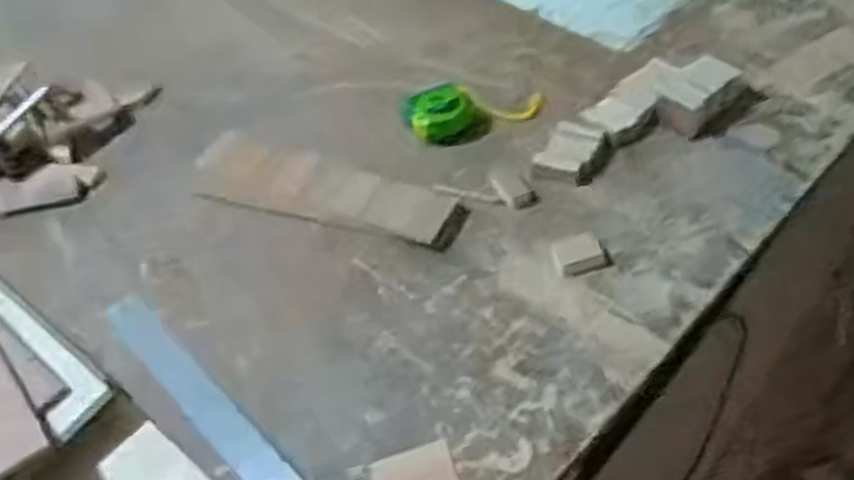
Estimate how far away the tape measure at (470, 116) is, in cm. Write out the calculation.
Endpoints: (416, 137), (542, 95)
Real size ≈ 15.2 cm
Size in pixels = √((542 - 416)² + (137 - 95)²) = 133 px
Focal length ≈ 850 px
Depth = focal length · real size / size in pixels = 850 · 15.2 / 133 = 97.1 cm
